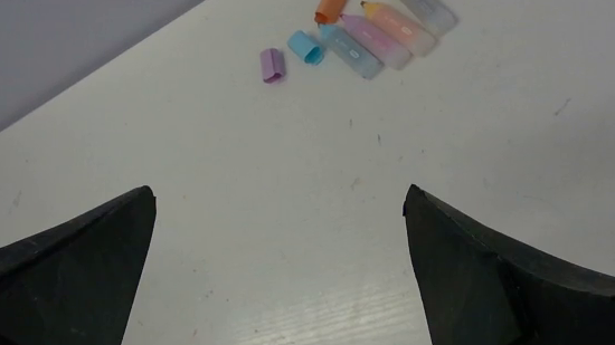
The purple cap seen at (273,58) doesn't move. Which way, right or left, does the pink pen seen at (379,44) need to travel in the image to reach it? Left.
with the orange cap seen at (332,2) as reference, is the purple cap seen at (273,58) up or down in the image Down.
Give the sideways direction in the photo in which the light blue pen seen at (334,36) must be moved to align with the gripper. Left.
